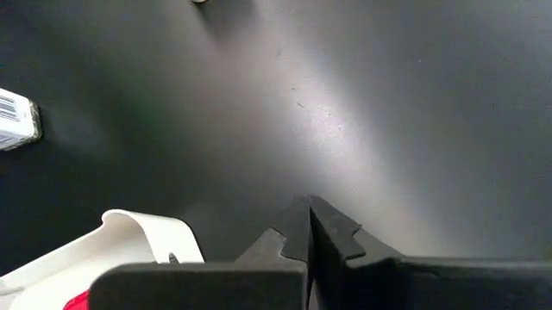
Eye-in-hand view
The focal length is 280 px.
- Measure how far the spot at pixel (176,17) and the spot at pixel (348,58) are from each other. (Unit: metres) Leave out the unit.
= 0.177
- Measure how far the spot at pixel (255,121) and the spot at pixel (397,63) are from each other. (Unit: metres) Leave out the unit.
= 0.140
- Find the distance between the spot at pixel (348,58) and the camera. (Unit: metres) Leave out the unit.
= 0.258
